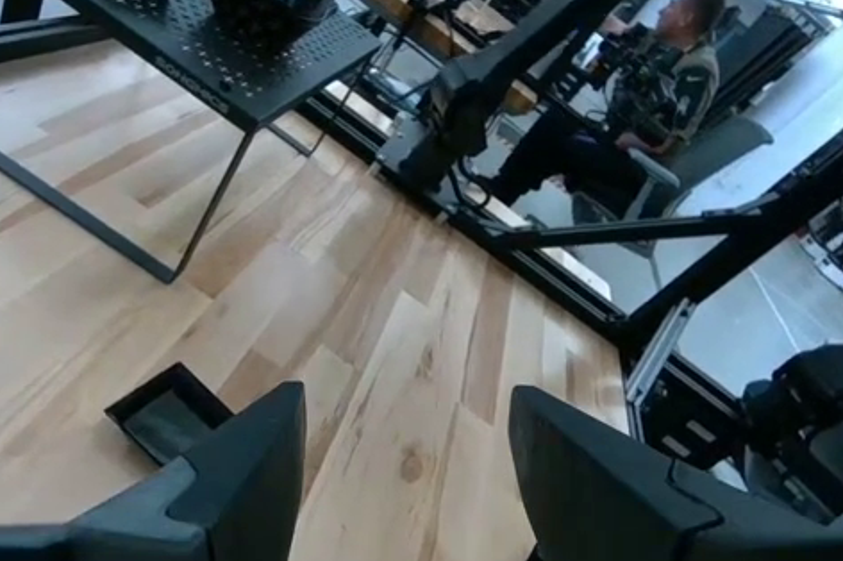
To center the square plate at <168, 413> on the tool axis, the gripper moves 0.132 m left and 0.123 m down.
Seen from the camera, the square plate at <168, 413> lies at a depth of 0.355 m.
